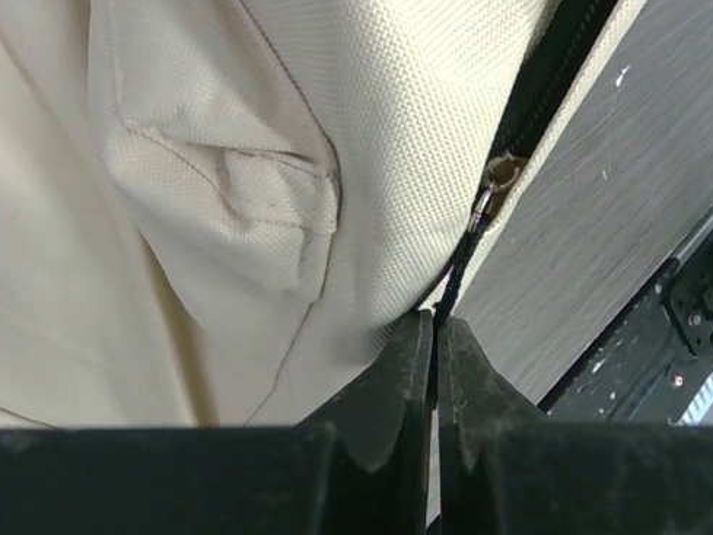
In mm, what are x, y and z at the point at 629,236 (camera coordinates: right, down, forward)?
(224, -25, 491)

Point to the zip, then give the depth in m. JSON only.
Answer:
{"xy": [583, 25], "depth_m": 0.123}

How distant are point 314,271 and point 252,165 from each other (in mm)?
30

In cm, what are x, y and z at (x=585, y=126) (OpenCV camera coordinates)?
(18.1, -11.2, 47.4)

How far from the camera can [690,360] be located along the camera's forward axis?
1.682 ft

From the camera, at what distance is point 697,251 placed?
522 mm

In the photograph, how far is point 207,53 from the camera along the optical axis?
0.147 m

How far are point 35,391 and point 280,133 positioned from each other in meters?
0.211

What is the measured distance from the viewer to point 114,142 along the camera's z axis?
173 mm

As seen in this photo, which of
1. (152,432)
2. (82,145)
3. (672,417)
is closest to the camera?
(152,432)

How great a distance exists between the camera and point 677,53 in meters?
0.531

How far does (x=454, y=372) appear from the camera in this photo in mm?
100

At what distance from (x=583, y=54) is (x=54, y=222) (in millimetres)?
242

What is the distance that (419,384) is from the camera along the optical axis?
9.8cm

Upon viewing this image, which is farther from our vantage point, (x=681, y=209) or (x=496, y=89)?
(x=681, y=209)

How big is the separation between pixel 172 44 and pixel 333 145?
0.048 metres

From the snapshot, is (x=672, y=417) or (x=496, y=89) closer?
(x=496, y=89)

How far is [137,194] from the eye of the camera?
0.174 meters
